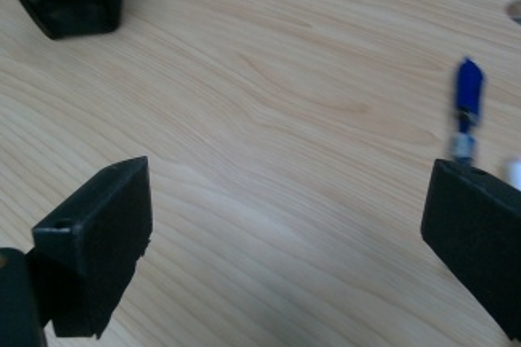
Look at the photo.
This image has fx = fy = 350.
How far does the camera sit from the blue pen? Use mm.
about 208 mm

